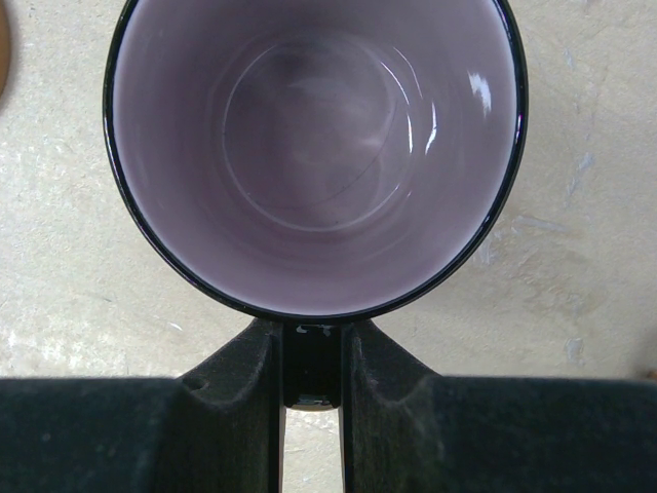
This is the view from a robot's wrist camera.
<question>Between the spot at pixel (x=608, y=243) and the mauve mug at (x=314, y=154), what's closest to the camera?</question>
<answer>mauve mug at (x=314, y=154)</answer>
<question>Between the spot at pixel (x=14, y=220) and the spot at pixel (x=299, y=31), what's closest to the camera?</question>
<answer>spot at pixel (x=299, y=31)</answer>
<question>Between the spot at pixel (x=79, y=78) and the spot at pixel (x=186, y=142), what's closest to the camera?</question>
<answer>spot at pixel (x=186, y=142)</answer>
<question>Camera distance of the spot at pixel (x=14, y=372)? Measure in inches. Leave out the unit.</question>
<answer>7.6</answer>
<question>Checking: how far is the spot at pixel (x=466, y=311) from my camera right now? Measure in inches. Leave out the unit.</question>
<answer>8.1</answer>
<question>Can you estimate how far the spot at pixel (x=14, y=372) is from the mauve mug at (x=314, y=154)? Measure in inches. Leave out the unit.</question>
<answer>6.4</answer>
